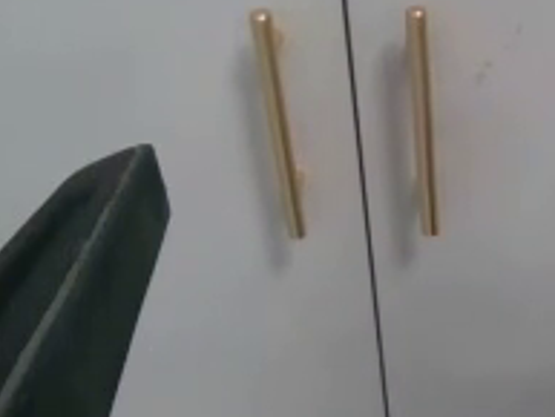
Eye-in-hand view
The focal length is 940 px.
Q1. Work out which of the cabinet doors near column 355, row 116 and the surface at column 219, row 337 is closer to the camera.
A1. cabinet doors near column 355, row 116

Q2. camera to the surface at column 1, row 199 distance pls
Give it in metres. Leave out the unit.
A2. 0.621

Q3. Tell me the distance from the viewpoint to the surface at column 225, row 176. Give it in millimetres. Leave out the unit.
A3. 589

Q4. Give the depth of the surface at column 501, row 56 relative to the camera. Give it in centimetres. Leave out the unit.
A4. 51.5

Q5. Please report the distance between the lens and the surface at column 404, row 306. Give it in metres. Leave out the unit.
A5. 0.636

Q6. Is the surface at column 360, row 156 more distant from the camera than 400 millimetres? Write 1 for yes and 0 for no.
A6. 1

